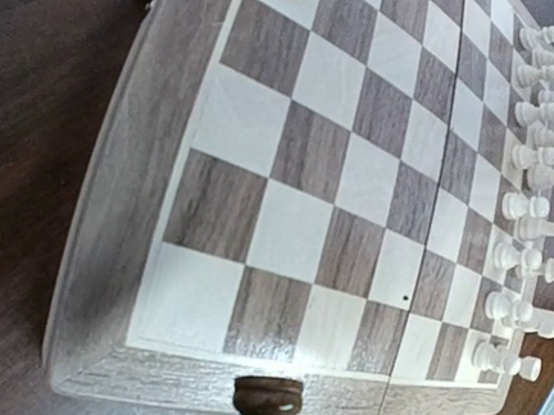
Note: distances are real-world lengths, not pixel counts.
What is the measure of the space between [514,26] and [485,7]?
41mm

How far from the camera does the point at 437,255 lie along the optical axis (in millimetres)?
197

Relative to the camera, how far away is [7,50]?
0.397 feet

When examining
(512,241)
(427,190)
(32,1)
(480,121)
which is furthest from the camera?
(512,241)

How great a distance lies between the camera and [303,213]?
155 mm

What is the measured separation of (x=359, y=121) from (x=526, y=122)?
146mm

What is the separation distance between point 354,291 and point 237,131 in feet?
0.257

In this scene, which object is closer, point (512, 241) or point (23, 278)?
point (23, 278)

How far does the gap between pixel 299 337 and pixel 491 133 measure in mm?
164

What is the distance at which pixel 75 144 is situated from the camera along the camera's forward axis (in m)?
0.135

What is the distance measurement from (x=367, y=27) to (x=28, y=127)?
139 millimetres

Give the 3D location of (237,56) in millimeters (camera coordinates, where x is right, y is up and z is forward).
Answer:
(-13, 51, 141)

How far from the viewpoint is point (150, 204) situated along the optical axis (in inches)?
4.94

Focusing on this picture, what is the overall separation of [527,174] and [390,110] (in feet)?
0.452

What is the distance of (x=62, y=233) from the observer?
0.133 metres

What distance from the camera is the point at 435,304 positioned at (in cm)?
19.8

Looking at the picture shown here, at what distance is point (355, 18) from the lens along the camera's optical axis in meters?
0.170

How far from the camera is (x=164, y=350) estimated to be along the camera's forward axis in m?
0.127

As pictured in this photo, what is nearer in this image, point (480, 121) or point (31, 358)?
point (31, 358)

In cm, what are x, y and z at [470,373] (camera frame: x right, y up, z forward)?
(11.5, -9.4, 22.2)

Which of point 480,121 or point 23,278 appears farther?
point 480,121

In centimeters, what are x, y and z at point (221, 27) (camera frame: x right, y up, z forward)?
(-1.8, 6.1, 13.8)

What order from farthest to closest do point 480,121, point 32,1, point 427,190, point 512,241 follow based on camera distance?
point 512,241 > point 480,121 > point 427,190 > point 32,1
